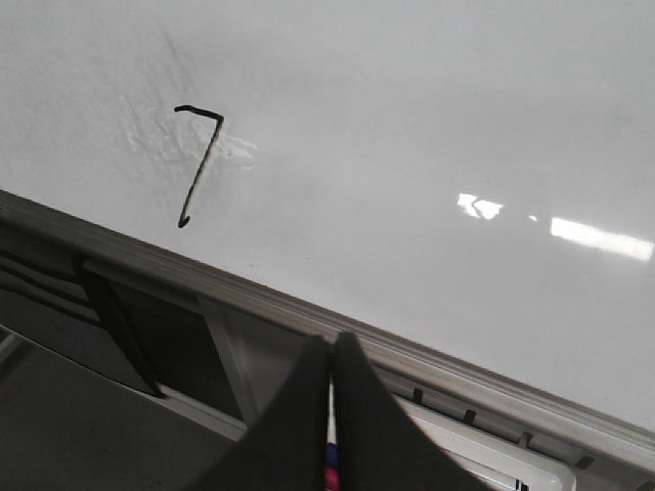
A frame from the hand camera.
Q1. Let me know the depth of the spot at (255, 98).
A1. 11.2 inches

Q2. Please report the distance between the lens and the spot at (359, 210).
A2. 10.6 inches

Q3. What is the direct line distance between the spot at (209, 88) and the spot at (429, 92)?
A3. 5.1 inches

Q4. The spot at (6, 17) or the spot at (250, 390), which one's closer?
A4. the spot at (6, 17)

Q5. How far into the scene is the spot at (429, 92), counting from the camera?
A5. 9.9 inches

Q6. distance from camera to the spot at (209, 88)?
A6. 11.6 inches

